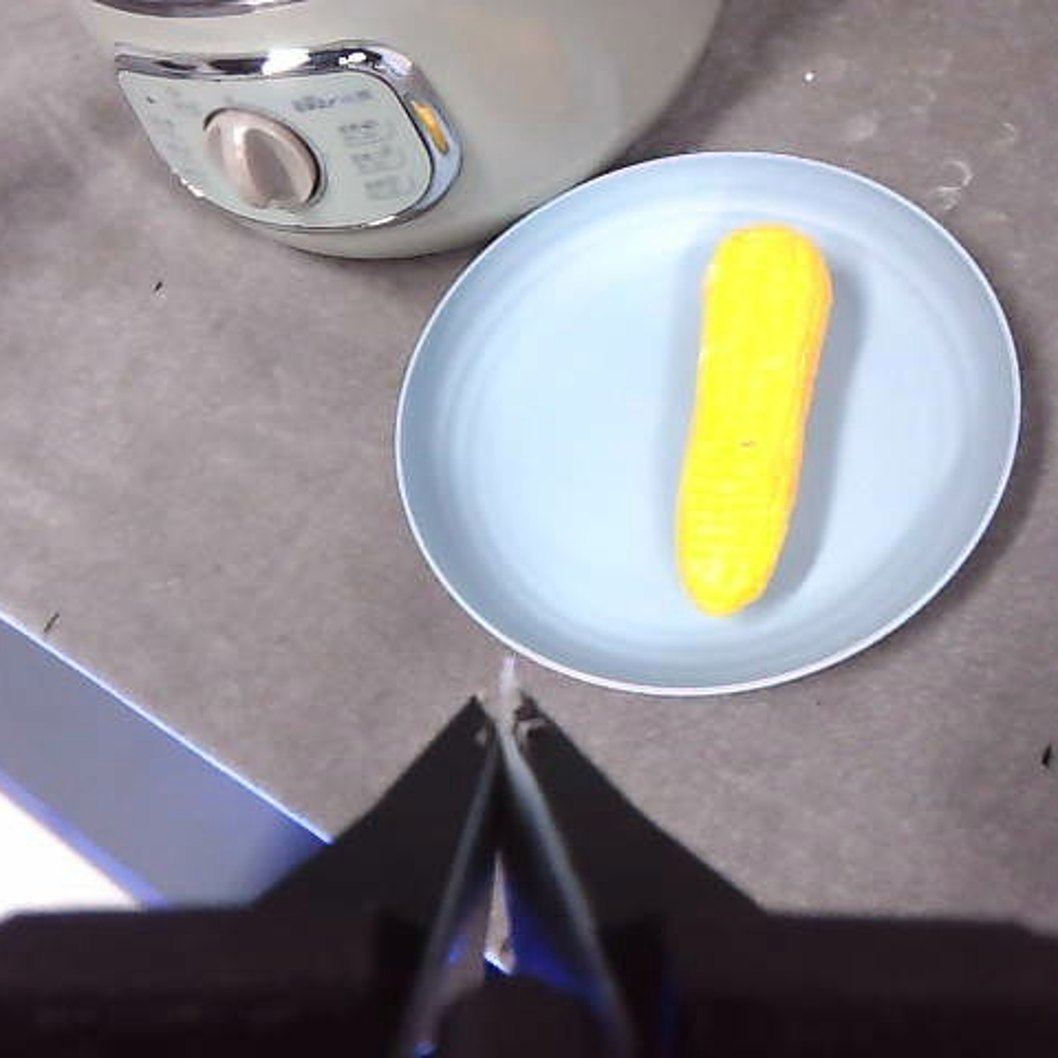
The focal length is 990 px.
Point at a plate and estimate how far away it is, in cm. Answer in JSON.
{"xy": [508, 422], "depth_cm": 36.3}
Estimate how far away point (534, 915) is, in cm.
9.9
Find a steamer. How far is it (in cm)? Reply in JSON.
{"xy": [508, 91], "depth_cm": 32.7}
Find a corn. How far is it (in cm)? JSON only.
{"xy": [750, 417], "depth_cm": 30.1}
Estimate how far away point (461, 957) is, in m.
0.10
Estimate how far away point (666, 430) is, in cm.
34.5
